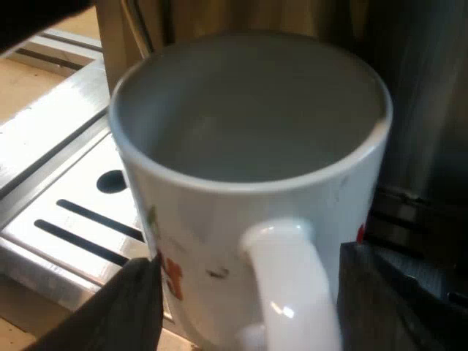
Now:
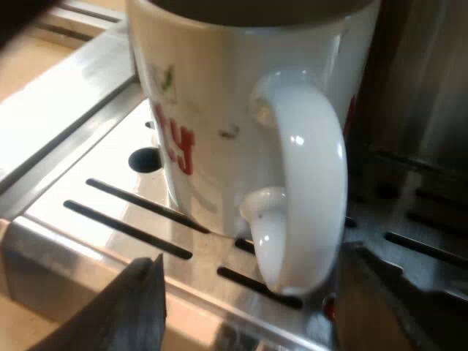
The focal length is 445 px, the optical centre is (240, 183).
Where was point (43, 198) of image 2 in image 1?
[17, 218]
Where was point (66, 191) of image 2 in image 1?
[37, 212]
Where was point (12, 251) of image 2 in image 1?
out of view
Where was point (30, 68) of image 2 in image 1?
[26, 96]
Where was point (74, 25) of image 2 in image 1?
[66, 56]
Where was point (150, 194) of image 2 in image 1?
[112, 213]
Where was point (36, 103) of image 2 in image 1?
[21, 131]
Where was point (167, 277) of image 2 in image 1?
hidden
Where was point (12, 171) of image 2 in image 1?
out of view
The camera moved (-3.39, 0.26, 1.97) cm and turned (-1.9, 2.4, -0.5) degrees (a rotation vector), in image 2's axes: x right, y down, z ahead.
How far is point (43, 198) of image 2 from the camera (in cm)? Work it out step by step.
Same point in image 1: (17, 218)
Lens distortion: small
Corrected for the turn = (17, 218) rotated by (1.9, -2.4, 0.5) degrees = (-7, 202)
Disparity in x = -7 - 43 = -50 px
Pixels from centre = -7 - 240 = -247 px
Depth = (focal length × move right - pixels from centre × move ahead) / disparity = (445 × (-3.39) - (-247) × 1.97) / (-50) = (-1508.55 - (-486.59)) / (-50) = -1021.96 / (-50) = 20.4 cm
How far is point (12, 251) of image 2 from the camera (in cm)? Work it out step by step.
Same point in image 1: out of view, so can't triangulate
Depth ≈ 19.3 cm
